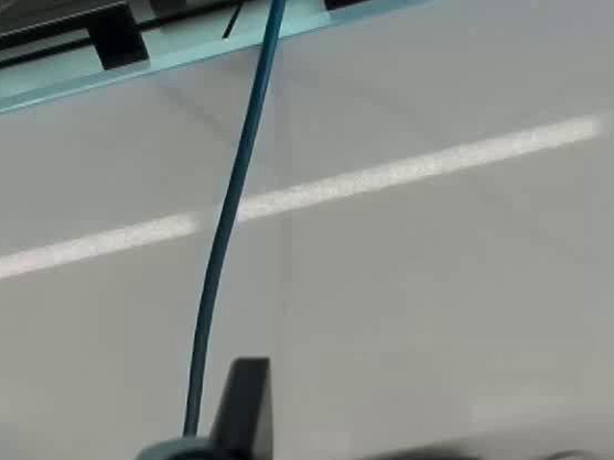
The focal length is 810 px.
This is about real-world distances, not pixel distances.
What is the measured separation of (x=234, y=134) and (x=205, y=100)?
0.028 m

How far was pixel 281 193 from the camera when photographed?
555mm

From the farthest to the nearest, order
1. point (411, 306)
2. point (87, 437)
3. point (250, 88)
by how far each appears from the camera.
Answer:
1. point (87, 437)
2. point (411, 306)
3. point (250, 88)

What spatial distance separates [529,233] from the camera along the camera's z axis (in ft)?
1.857

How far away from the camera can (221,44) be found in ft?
1.695

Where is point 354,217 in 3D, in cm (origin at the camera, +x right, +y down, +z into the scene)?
(3.3, -0.8, 56.2)

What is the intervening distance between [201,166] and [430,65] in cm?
16.3

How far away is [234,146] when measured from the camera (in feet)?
1.772

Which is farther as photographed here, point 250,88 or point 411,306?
point 411,306

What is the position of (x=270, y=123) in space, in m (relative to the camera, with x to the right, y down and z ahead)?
(-0.023, -0.068, 0.533)

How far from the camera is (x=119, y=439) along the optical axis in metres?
0.655

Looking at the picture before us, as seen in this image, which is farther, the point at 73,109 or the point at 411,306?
the point at 411,306

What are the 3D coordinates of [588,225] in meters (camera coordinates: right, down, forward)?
(0.197, -0.003, 0.561)

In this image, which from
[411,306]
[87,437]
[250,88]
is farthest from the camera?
[87,437]

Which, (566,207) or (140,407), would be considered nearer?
(566,207)

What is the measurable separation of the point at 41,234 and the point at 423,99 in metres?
0.277

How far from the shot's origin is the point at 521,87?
51.9 centimetres

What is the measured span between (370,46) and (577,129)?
146mm

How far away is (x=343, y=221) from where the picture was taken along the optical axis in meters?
0.564

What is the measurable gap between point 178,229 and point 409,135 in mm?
171

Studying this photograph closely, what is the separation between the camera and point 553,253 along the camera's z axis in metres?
0.573

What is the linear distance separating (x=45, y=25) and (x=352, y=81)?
0.815 ft

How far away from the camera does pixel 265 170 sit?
0.548 meters
